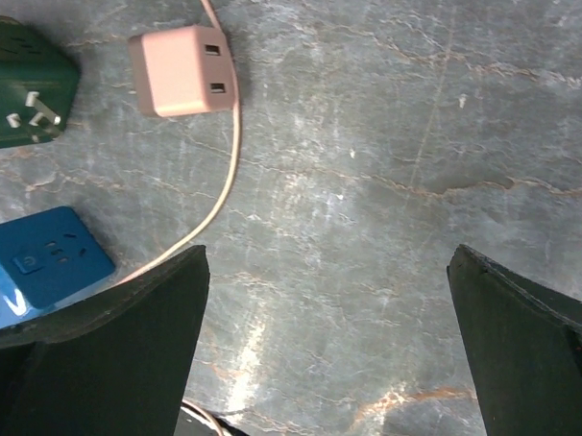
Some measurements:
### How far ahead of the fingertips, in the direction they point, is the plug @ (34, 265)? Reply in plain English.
Roughly 47 millimeters ahead of the tips.

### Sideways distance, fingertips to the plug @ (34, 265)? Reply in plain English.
Just about 178 millimeters to the left.

